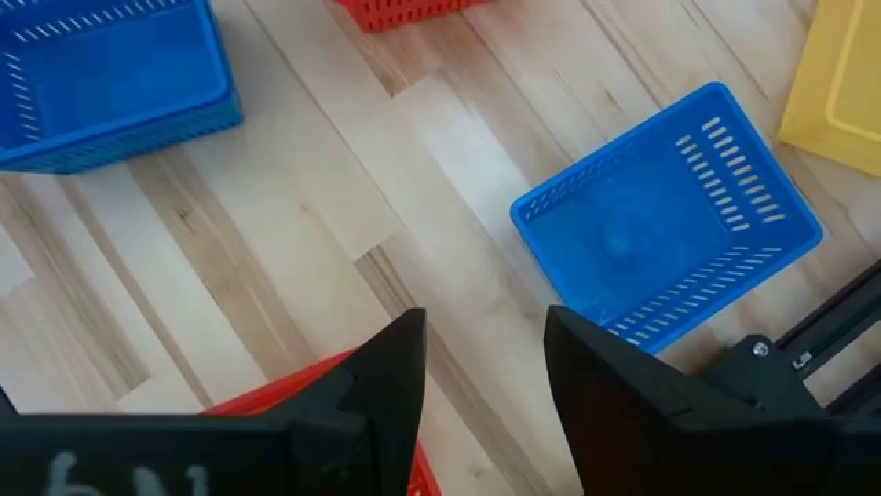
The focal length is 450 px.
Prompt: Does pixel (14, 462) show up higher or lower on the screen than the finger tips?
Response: Lower

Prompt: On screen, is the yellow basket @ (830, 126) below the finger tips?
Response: No

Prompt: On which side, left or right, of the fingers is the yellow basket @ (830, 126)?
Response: Right

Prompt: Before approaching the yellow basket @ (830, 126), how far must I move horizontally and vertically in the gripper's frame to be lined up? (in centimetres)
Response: 22.6 cm right, 3.1 cm up

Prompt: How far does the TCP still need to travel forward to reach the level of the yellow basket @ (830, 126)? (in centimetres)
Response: Around 18.8 cm

